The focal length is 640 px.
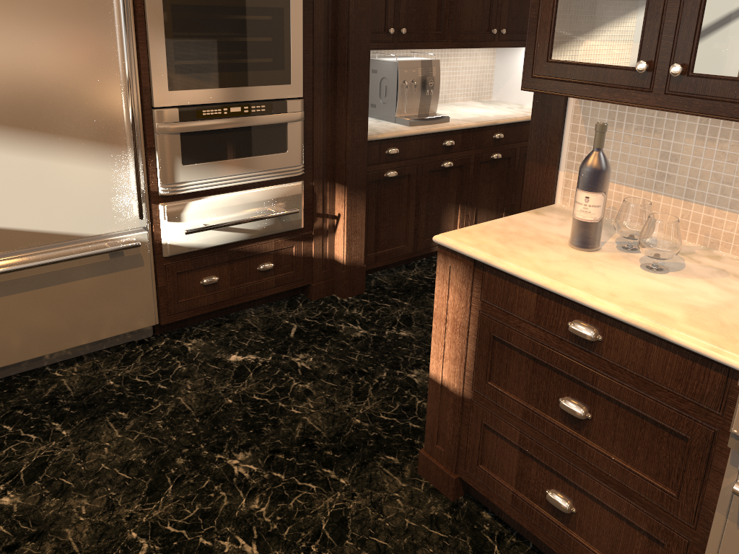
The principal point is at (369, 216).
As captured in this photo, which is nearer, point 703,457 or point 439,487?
point 703,457

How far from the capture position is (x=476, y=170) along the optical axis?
4.15 metres

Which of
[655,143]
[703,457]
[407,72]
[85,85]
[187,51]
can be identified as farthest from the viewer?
[407,72]

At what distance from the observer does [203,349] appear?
3.04 metres

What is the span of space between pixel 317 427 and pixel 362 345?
2.19ft

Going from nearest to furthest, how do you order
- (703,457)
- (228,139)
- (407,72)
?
(703,457) → (228,139) → (407,72)

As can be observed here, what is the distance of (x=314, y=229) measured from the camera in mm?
3466

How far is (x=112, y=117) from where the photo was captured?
266 cm

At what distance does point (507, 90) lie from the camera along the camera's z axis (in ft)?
16.2

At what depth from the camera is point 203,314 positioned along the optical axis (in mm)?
3300

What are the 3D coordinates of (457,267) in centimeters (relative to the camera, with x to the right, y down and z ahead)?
(27, 15, 195)

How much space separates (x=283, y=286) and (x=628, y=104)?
85.7 inches

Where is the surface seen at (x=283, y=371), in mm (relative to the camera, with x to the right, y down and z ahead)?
(-389, 700, 2876)

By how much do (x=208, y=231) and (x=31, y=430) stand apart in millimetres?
1097

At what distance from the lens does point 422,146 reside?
12.4 ft

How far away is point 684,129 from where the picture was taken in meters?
1.94

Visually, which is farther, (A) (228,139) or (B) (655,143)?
(A) (228,139)

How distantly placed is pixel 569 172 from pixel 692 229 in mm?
470

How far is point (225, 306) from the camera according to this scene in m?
3.26

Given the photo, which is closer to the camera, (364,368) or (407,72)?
(364,368)

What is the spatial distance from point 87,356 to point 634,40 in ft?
8.59

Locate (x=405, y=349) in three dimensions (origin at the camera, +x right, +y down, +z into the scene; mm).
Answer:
(177, 646, 3099)

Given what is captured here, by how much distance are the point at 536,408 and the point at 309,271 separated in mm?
1911
